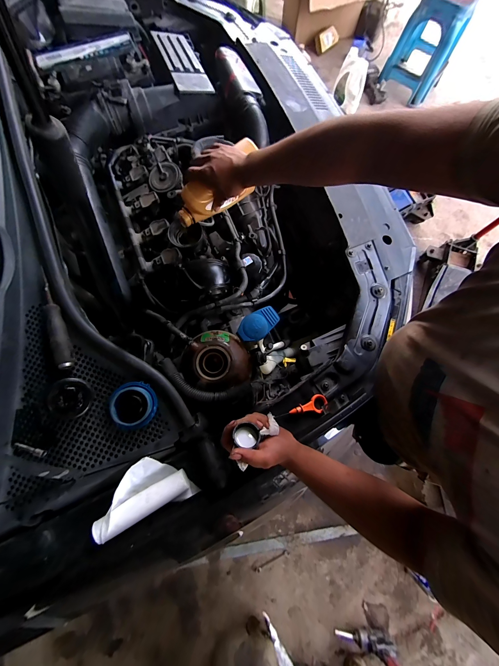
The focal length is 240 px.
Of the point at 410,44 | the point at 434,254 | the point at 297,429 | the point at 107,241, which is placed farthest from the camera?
the point at 410,44

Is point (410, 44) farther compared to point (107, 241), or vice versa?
point (410, 44)

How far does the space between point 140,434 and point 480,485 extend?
1.483 ft

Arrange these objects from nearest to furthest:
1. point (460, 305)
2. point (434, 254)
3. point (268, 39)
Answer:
point (460, 305), point (268, 39), point (434, 254)

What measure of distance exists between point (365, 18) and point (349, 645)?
3.741 m

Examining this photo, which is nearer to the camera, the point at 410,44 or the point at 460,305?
the point at 460,305

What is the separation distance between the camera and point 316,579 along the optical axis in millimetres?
1154

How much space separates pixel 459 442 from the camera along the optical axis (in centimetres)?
23.4

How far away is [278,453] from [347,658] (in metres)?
1.472

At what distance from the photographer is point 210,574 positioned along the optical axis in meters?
1.119

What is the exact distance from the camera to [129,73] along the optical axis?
672 millimetres

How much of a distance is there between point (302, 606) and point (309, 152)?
175.1 centimetres

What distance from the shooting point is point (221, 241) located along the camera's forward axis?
0.614 m

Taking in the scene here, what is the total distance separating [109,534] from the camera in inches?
15.25

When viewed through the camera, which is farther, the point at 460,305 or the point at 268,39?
the point at 268,39

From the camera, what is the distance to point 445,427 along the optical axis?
0.256 m

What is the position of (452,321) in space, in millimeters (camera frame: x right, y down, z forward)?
(241, -14, 284)

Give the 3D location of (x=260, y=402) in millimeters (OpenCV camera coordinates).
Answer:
(23, 146, 502)

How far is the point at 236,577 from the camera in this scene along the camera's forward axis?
1.136 metres

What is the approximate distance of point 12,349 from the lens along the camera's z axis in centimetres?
40.0

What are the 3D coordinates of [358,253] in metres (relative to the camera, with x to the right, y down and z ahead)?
(0.290, -0.210, 0.634)

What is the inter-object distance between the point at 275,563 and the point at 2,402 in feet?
4.486

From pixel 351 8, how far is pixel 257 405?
2.731 metres
